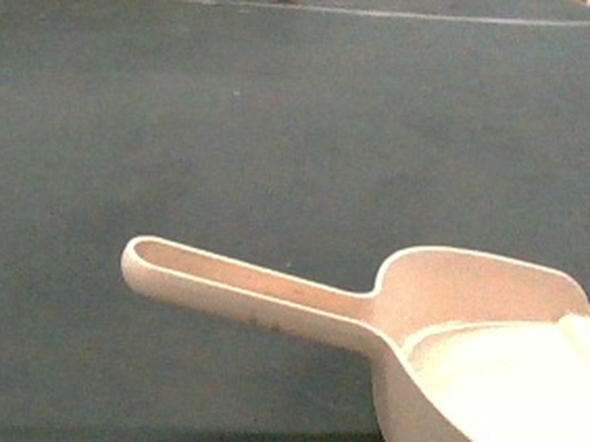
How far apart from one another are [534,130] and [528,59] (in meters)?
0.312

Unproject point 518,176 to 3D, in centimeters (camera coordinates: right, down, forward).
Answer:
(21.1, -4.1, 82.6)

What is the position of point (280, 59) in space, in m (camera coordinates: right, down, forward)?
(-0.022, -0.212, 1.133)

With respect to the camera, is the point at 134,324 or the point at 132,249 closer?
the point at 132,249

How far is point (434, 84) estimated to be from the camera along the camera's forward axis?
1.078 metres

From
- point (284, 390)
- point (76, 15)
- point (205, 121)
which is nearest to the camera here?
point (284, 390)

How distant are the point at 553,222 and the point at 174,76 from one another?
0.500 m

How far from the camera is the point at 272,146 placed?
829 mm

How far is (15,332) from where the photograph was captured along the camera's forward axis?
1.603ft

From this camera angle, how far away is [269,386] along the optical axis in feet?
1.523

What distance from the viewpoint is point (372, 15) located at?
1.435 meters

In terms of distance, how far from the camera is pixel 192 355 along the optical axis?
48.5 cm

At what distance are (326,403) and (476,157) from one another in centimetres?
46.3

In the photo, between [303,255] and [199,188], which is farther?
[199,188]

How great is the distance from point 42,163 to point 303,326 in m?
0.435

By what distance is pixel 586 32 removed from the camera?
142.4 cm

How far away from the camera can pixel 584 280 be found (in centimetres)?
63.3

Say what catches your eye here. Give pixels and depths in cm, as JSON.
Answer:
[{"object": "tray", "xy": [478, 407], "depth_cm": 45.9}]
